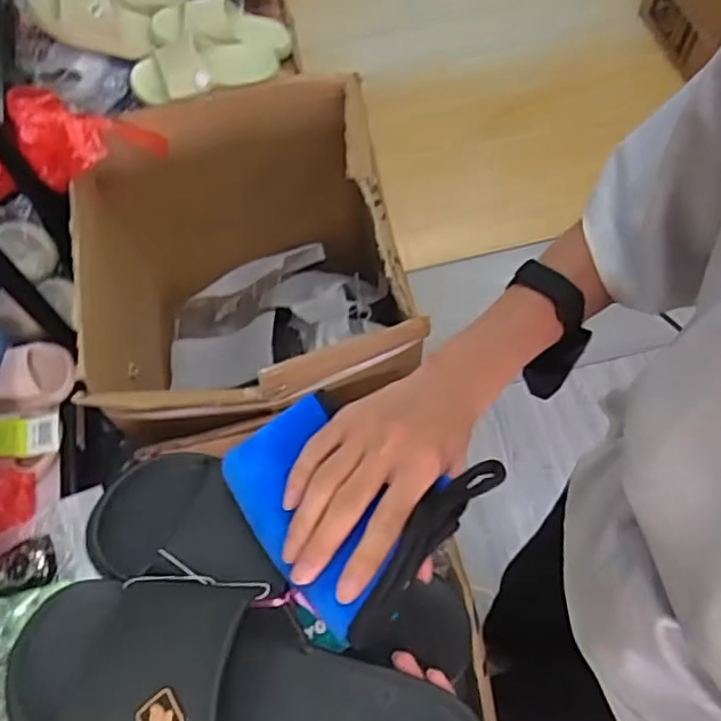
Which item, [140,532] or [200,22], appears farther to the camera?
[200,22]

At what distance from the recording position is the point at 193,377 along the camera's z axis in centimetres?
141.2

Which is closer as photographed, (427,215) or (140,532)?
(140,532)

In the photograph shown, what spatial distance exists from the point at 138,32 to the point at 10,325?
0.52 meters

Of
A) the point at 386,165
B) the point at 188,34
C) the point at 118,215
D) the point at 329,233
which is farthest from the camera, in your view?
the point at 386,165

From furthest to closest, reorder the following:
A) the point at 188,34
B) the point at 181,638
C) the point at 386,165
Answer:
the point at 386,165, the point at 188,34, the point at 181,638

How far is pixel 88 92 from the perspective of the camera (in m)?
1.05

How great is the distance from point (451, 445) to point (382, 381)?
584 mm

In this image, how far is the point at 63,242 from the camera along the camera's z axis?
42.71 inches

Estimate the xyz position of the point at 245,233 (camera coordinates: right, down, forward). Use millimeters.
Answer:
(-230, -255, 1323)

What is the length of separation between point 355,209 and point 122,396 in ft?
2.15

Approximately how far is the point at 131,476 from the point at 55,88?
2.657 feet

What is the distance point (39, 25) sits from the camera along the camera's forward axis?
1037mm

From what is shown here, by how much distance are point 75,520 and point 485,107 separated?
179.1 cm

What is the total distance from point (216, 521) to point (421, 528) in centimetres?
15.3

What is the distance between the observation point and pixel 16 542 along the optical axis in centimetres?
87.3

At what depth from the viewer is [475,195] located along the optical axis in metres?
2.24

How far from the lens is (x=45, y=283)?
107.3 cm

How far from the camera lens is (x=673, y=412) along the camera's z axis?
406 mm

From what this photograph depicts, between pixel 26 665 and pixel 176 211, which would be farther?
pixel 176 211

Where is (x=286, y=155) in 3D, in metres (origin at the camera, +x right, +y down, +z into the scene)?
(-0.132, -0.366, 1.180)

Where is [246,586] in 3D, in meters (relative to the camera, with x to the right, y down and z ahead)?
(-0.069, 0.138, 0.402)

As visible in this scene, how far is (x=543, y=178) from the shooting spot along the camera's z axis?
7.383 feet
